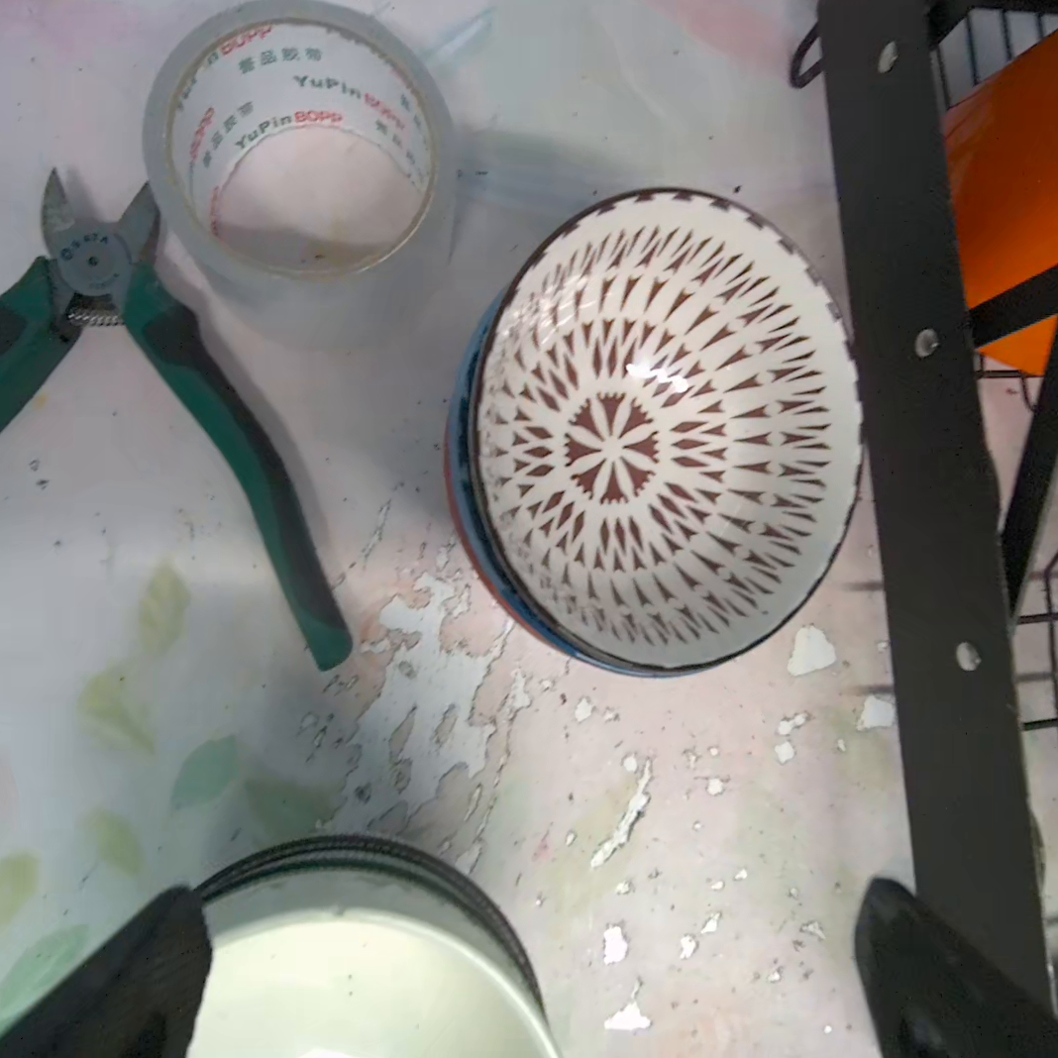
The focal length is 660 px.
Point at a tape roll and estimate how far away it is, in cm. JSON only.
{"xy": [282, 65], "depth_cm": 22.4}
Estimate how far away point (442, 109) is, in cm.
21.4
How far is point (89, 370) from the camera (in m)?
0.232
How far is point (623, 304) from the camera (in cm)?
20.0
